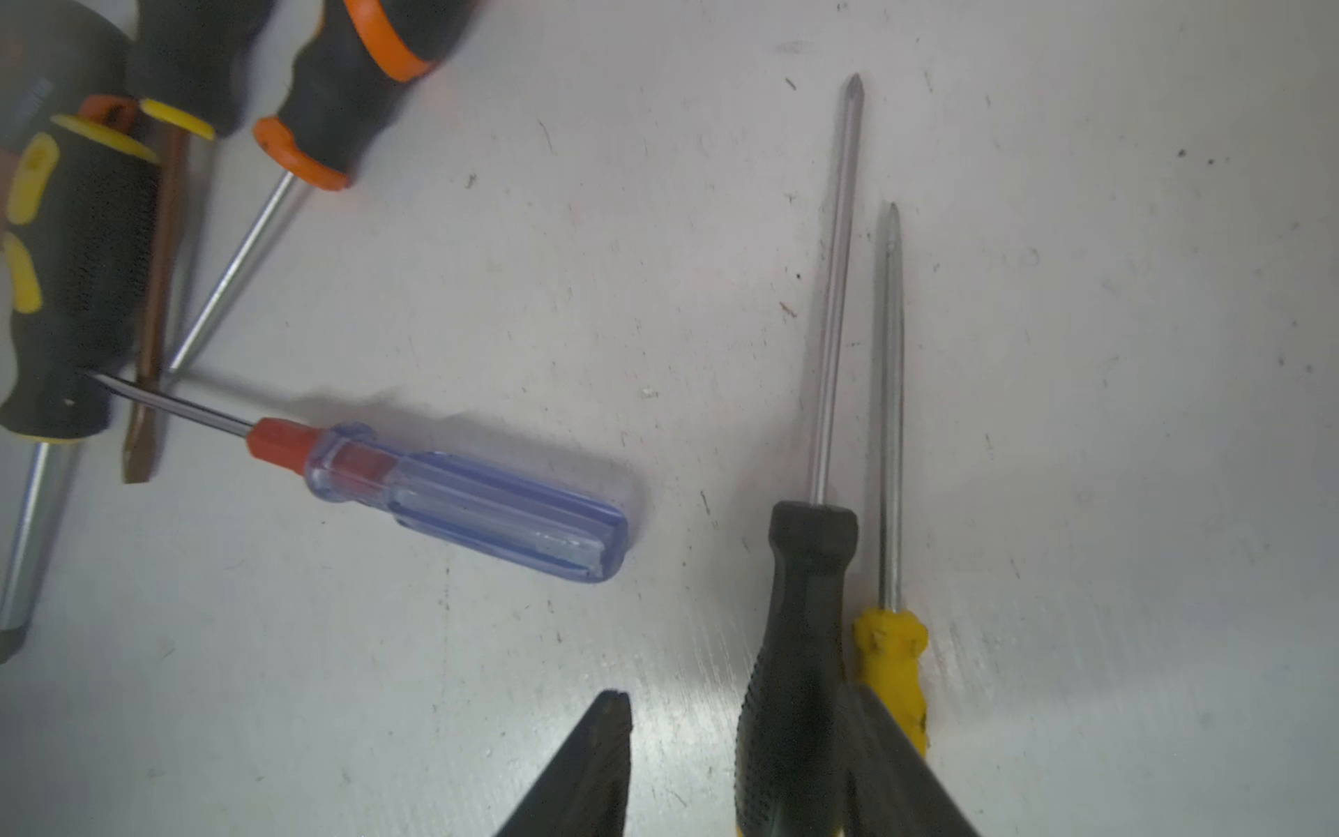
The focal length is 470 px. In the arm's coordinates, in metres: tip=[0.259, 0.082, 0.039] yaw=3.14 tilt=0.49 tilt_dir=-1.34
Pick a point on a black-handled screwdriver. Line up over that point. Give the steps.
Black-handled screwdriver: pixel (793, 652)
Going straight down, the gripper lands at: (717, 646)
Gap right in the image ~ 0.018 m
Gap up in the image ~ 0.009 m
Image right, in the arm's axes = (cos(yaw), sin(yaw)) = (cos(3.14), sin(3.14)) = (-1.000, 0.002)
Image up, in the arm's axes = (-sin(yaw), cos(yaw)) = (-0.002, -1.000)
Move = gap right * image right + gap up * image up = 0.018 * (-1.000, 0.002) + 0.009 * (-0.002, -1.000) = (-0.018, -0.009) m
New position = tip + move = (0.259, 0.082) + (-0.018, -0.009) = (0.241, 0.073) m
Distance to move = sqrt((-0.018)**2 + (-0.009)**2) = 0.02012 m
Lined up before the move (within 0.02 m)? 0.02012 >= 0.02, so no
